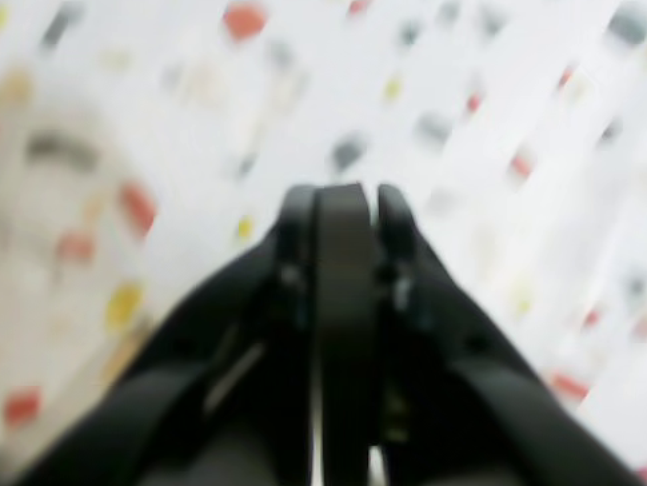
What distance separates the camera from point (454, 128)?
0.676 ft

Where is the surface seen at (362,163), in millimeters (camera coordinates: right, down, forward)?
(11, -22, 202)

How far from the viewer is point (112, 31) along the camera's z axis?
0.20 meters

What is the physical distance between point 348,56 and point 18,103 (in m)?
0.09

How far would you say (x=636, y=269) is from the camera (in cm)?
20.1

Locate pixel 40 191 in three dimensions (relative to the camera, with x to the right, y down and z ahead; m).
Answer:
(-0.074, -0.013, 0.193)

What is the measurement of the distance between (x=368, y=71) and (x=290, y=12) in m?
0.03

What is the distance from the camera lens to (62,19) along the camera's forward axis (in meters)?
0.20

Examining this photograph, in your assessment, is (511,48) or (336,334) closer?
(336,334)

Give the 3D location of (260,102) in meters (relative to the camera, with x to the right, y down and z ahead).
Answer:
(-0.017, -0.039, 0.204)

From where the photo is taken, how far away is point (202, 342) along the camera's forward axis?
8.7 cm

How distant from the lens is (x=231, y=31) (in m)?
0.21

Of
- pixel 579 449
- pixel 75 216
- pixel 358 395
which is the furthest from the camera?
pixel 75 216

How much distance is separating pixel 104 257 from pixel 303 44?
0.08 meters

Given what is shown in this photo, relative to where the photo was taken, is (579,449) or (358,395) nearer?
(579,449)

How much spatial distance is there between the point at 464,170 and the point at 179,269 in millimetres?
83

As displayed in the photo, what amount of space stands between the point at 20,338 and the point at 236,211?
6.3 cm

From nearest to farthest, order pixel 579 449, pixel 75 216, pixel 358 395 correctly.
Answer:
1. pixel 579 449
2. pixel 358 395
3. pixel 75 216

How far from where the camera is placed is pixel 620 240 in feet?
0.66

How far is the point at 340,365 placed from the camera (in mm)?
93

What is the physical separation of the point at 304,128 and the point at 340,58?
24 millimetres

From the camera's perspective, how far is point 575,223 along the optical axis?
202mm

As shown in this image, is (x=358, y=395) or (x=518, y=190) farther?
(x=518, y=190)
